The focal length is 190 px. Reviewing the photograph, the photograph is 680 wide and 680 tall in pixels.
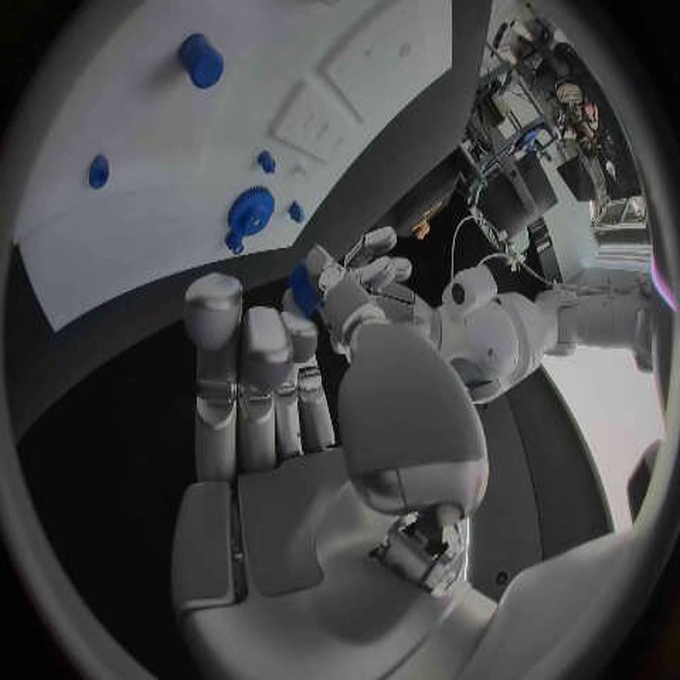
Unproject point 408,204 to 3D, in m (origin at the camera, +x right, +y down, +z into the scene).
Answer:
(0.505, -0.737, 1.120)

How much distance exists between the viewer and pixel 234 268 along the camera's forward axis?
0.944ft

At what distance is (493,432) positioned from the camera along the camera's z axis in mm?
1473

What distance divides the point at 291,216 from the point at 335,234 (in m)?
0.259

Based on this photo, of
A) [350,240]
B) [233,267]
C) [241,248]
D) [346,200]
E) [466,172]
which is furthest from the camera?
[466,172]

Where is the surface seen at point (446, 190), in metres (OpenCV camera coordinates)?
(0.778, -0.828, 1.034)

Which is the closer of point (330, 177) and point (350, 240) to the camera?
point (330, 177)

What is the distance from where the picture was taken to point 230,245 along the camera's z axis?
0.687 feet

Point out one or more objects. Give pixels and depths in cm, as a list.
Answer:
- blue gear [250,216]: 18.7 cm

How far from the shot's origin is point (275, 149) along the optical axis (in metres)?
0.150

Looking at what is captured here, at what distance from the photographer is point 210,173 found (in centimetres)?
12.2

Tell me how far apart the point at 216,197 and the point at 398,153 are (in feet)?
1.148

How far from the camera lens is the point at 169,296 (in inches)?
8.03

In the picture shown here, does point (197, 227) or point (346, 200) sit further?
point (346, 200)

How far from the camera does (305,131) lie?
0.145 m

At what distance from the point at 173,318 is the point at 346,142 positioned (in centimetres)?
33.4

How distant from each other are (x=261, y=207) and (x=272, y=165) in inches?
2.00

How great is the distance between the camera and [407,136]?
0.263m
